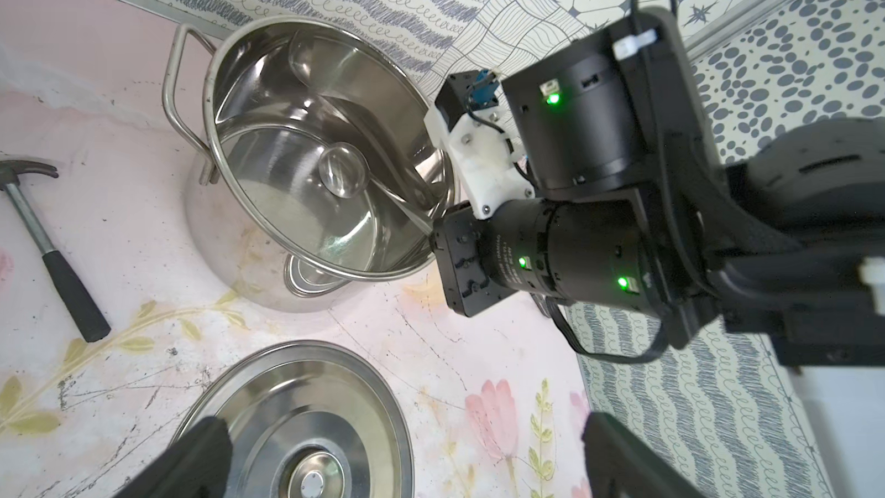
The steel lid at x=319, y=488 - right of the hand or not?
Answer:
no
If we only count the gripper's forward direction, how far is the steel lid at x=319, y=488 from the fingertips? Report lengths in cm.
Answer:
15.6 cm
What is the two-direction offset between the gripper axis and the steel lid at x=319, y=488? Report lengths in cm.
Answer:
left 8.5 cm and down 29.4 cm
